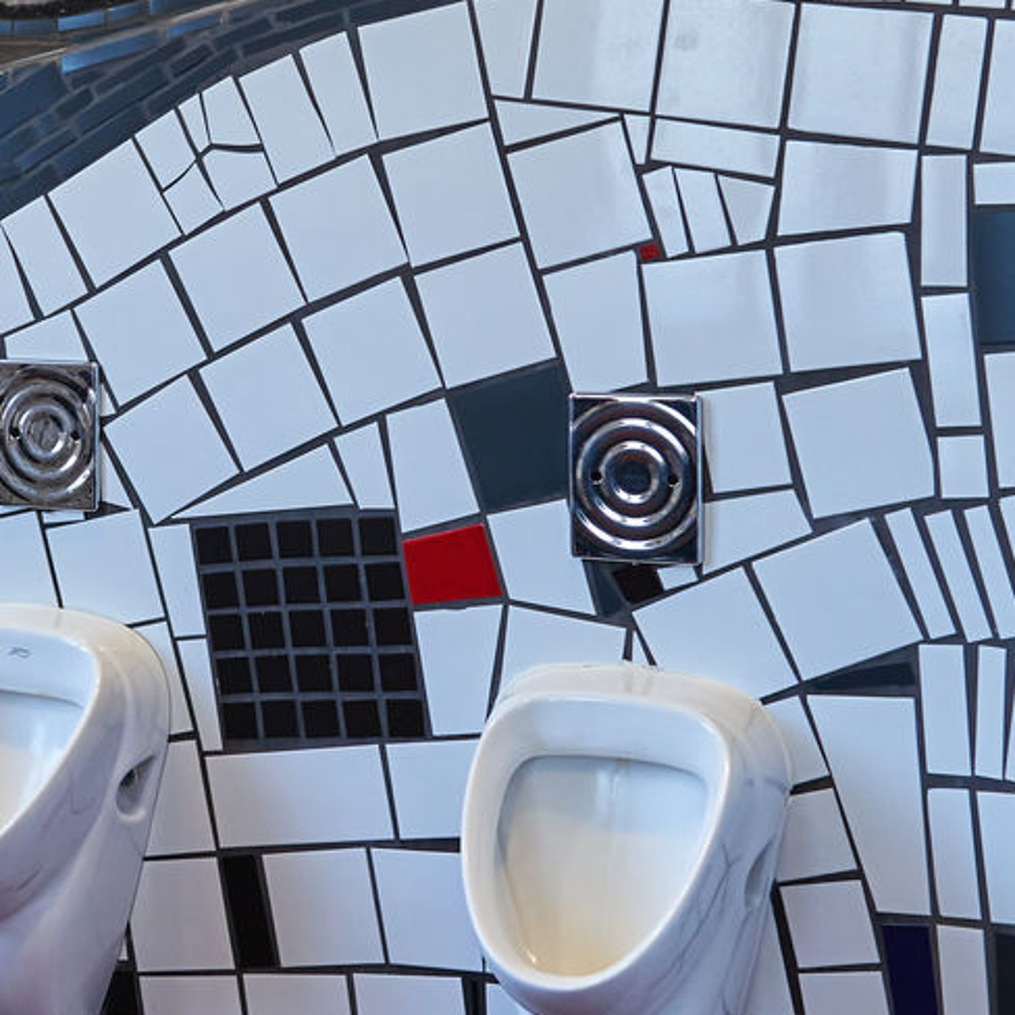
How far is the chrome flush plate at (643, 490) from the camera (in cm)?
238.1
